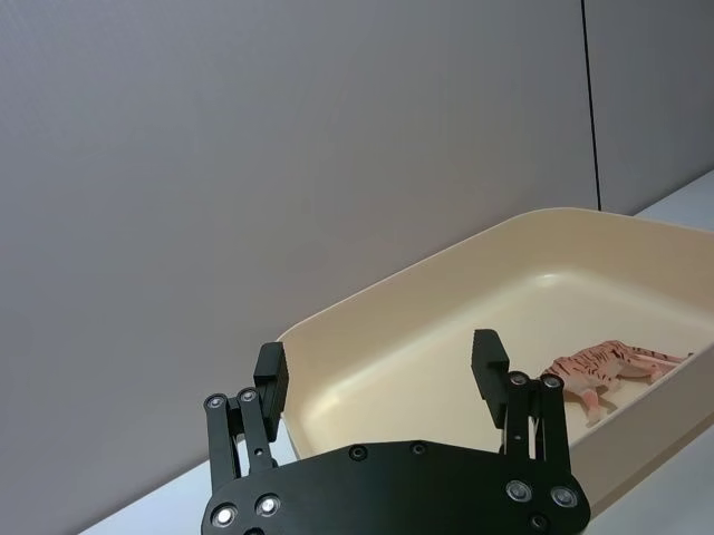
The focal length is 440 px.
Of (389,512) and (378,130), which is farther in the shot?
(378,130)

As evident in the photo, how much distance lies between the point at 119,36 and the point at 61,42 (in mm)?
34

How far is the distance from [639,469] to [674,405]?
46 millimetres

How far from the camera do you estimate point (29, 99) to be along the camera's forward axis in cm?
27.6

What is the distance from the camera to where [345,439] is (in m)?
0.35

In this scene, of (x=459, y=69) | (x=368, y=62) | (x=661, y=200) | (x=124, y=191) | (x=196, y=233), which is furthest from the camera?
(x=661, y=200)

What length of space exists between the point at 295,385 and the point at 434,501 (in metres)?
0.30

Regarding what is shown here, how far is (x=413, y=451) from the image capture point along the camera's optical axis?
11.8 cm

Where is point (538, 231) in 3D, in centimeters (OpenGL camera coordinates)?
(20.2, 4.2, -48.6)

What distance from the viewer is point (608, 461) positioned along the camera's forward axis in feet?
0.75

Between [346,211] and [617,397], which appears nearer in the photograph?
[617,397]

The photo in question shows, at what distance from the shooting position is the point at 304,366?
405mm

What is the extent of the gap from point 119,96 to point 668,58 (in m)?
0.65

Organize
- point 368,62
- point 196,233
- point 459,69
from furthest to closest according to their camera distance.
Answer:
1. point 459,69
2. point 368,62
3. point 196,233

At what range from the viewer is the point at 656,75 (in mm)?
562

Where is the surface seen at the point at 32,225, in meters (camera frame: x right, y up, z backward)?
(-0.219, 0.030, -0.294)

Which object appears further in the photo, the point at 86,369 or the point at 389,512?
the point at 86,369

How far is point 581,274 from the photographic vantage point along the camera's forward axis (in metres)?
0.47

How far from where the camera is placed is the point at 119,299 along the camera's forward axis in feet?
1.09

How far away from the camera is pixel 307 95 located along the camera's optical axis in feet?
1.18

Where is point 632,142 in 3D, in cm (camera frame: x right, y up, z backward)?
(36.6, 16.9, -57.6)

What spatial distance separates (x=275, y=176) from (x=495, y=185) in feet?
0.82

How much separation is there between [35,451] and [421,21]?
475mm
